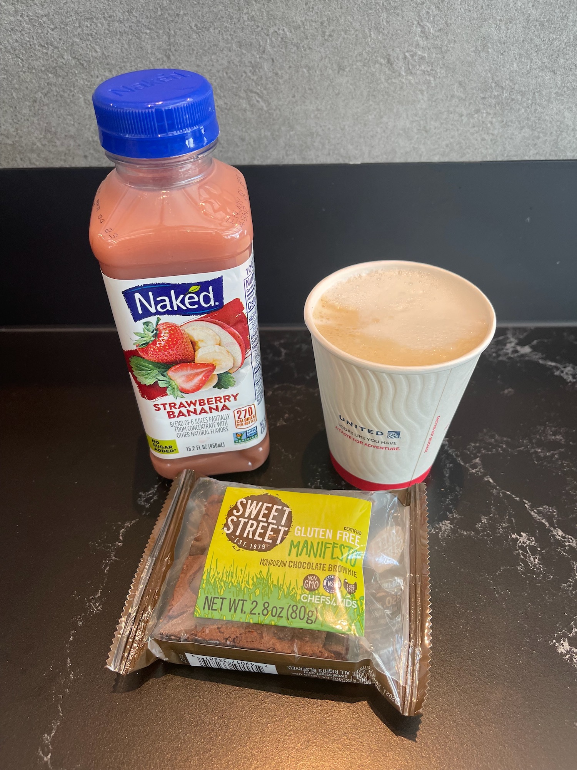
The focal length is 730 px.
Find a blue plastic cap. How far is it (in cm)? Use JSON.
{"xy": [155, 114], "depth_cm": 27.5}
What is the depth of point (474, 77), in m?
0.362
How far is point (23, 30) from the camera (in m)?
0.349
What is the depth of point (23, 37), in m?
0.351
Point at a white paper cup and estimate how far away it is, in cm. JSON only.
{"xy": [386, 399], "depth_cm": 31.4}
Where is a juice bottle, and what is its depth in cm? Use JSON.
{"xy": [179, 272], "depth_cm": 30.7}
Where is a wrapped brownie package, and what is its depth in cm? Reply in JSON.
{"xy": [284, 586], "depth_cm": 30.7}
